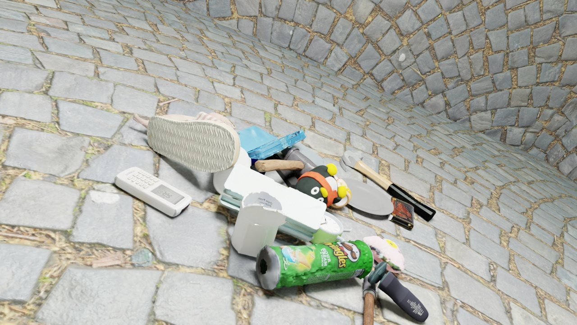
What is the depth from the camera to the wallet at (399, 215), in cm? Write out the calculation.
Edges: (391, 197), (411, 229)
Real span across the line of sight ≈ 10.3 cm
Span in the image = √((411 - 391)² + (229 - 197)²) = 38 px
Focal length ≈ 410 px
Depth = focal length × real span / span in the image = 410 × 10.3 / 38 = 111.1 cm
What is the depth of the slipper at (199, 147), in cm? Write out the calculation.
Edges: (146, 134), (239, 152)
Real span across the line of sight ≈ 19.7 cm
Span in the image = √((239 - 146)² + (152 - 134)²) = 95 px
Depth = focal length × real span / span in the image = 410 × 19.7 / 95 = 85.0 cm
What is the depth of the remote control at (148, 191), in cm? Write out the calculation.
Edges: (119, 172), (184, 209)
Real span across the line of sight ≈ 13.7 cm
Span in the image = √((184 - 119)² + (209 - 172)²) = 75 px
Depth = focal length × real span / span in the image = 410 × 13.7 / 75 = 74.9 cm
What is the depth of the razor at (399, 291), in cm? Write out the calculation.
Edges: (375, 266), (423, 322)
Real span across the line of sight ≈ 13.5 cm
Span in the image = √((423 - 375)² + (322 - 266)²) = 74 px
Depth = focal length × real span / span in the image = 410 × 13.5 / 74 = 74.8 cm
